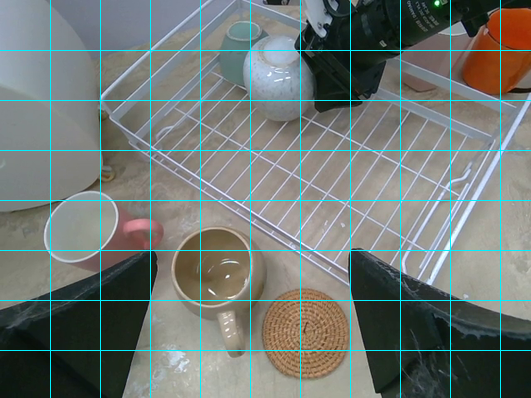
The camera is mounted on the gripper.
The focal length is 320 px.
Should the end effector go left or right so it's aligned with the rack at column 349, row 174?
Right

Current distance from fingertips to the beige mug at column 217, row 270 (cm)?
Approx. 25.1 centimetres

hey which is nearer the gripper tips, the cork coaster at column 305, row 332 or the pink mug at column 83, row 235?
The cork coaster

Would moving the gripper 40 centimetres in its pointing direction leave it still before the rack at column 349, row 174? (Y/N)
N

